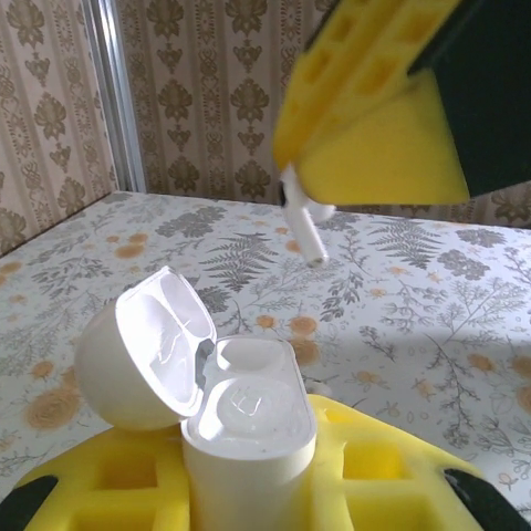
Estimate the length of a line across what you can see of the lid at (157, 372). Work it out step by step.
Real span ≈ 2.0 cm
Opposite edges: (115, 305), (186, 417)
Span in pixels = √((186 - 115)² + (417 - 305)²) = 133 px
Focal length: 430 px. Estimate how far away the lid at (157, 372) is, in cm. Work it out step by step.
Depth = focal length · real span / span in pixels = 430 · 2.0 / 133 = 6.5 cm
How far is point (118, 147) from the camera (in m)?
0.82
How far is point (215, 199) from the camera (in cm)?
83.3
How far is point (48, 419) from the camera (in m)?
0.35
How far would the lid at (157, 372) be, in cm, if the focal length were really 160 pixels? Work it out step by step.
Depth = focal length · real span / span in pixels = 160 · 2.0 / 133 = 2.4 cm
